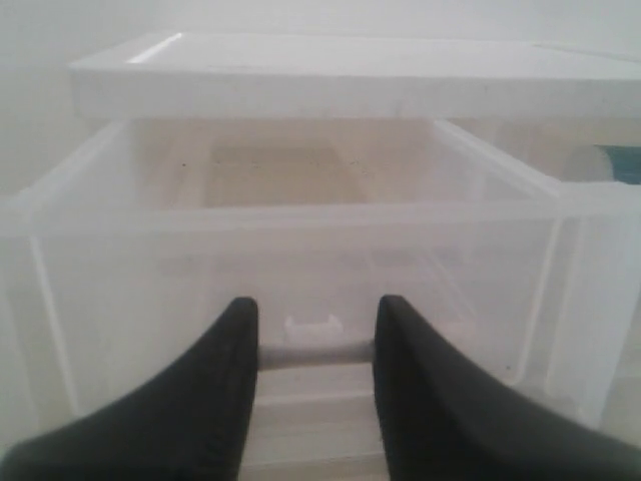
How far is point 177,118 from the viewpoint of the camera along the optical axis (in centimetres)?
19.3

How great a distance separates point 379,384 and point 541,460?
6.5 cm

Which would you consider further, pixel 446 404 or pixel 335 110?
pixel 335 110

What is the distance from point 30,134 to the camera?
42.2 cm

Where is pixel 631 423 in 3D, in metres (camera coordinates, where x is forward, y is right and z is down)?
(0.325, 0.205, 0.134)

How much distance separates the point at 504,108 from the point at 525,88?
12 mm

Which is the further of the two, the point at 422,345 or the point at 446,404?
the point at 422,345

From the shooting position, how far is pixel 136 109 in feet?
0.621

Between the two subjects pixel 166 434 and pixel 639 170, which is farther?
pixel 639 170

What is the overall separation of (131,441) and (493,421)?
4.5 cm

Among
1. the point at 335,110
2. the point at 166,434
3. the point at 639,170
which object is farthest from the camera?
the point at 639,170

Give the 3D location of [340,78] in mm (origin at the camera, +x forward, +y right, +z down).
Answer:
(197, 9, -56)

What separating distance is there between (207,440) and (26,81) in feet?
1.391

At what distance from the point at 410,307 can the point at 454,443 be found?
4.7 centimetres

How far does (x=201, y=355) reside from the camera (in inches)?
3.38

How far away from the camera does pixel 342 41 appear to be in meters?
0.387

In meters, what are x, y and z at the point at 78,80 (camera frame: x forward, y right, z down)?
(0.183, -0.088, -0.051)

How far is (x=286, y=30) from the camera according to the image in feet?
1.368

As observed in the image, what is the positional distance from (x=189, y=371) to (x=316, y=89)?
142 mm

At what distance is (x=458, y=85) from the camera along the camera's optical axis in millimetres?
208

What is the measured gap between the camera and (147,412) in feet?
0.216

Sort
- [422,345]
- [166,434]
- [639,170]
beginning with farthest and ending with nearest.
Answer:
[639,170] > [422,345] > [166,434]

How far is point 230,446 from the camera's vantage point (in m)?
0.094
